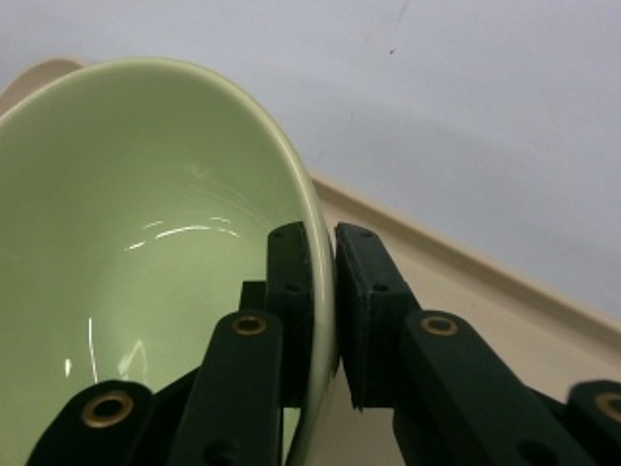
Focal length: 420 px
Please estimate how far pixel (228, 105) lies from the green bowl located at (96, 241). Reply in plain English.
Somewhere around 0.069m.
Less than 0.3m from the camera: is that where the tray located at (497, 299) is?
yes
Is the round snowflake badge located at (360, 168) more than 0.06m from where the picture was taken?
I can't find the round snowflake badge in this picture.
